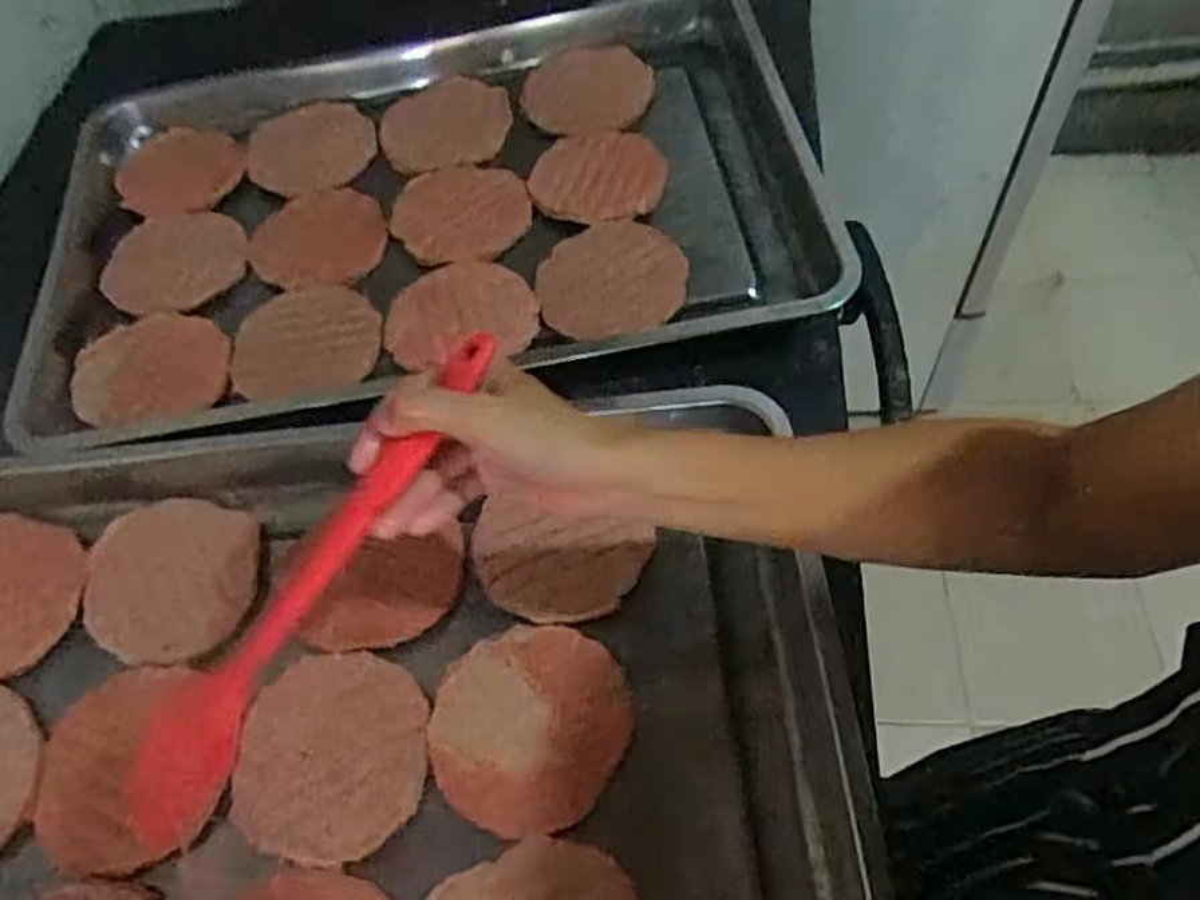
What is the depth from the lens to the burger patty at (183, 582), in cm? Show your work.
Opposite edges: (85, 583), (257, 583)
Physical span across the view: about 10.9 cm
Apparent span = 257 - 85 = 172 px
Focal length: about 850 px
Depth = focal length * physical span / apparent span = 850 * 10.9 / 172 = 53.9 cm
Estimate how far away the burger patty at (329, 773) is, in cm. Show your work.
Opposite edges: (328, 654), (328, 867)
Physical span across the view: about 11.9 cm
Apparent span = 867 - 654 = 213 px
Depth = focal length * physical span / apparent span = 850 * 11.9 / 213 = 47.5 cm
